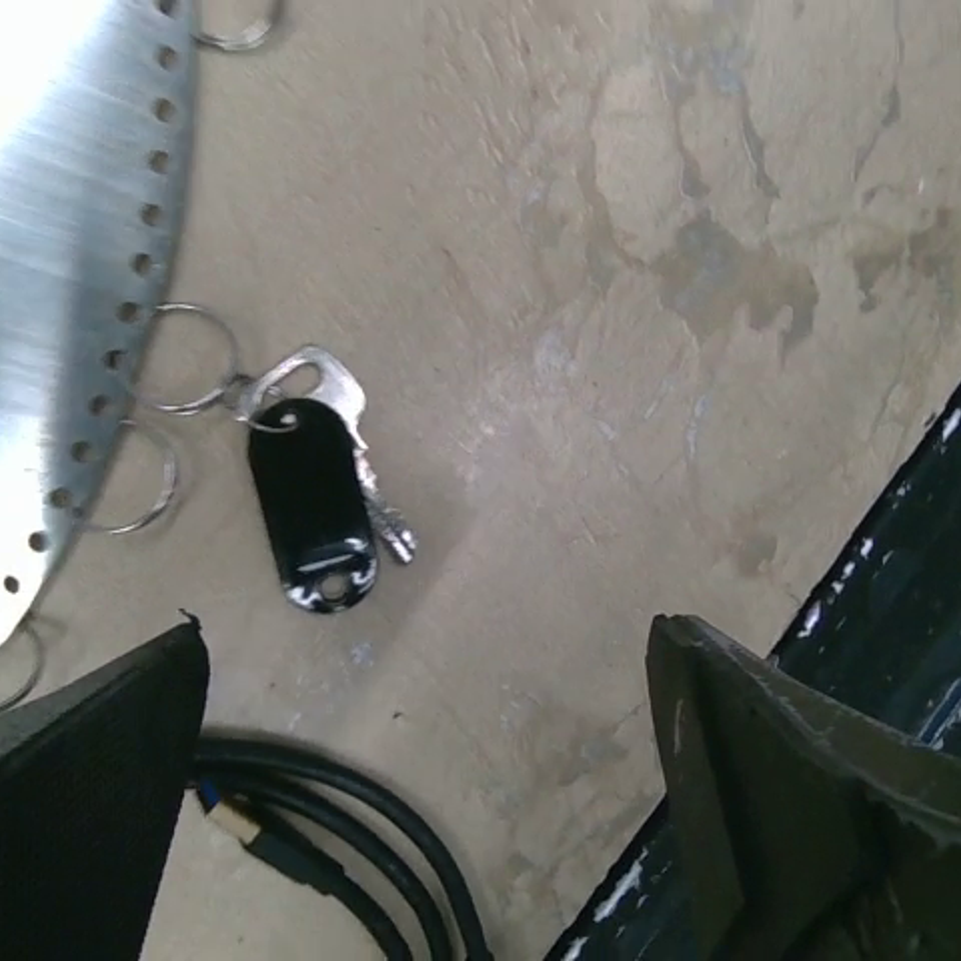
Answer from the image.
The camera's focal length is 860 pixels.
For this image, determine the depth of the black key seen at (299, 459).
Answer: 17.9 cm
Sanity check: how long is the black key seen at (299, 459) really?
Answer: 4.7 cm
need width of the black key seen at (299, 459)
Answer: 2.1 cm
